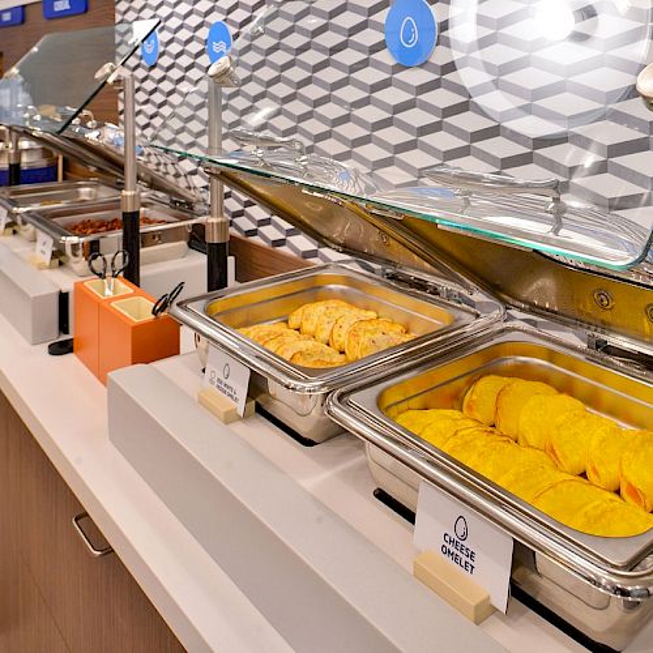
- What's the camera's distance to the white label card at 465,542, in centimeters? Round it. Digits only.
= 111
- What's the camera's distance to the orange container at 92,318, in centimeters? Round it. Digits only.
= 180
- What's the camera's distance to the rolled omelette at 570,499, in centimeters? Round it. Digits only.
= 113
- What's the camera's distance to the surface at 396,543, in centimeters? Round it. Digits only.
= 121
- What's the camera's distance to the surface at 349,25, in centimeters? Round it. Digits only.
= 132
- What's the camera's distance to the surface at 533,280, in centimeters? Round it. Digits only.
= 134
